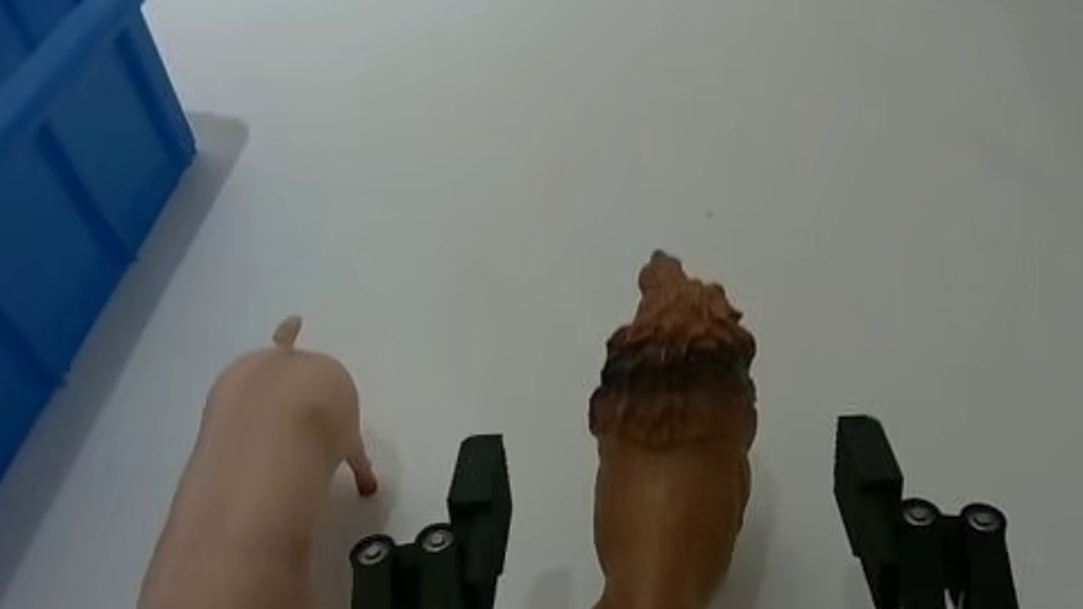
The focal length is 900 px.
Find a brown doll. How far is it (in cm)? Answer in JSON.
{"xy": [671, 476], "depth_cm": 15.8}
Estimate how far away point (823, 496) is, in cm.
22.5
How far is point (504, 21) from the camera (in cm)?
38.3
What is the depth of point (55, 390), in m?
0.246
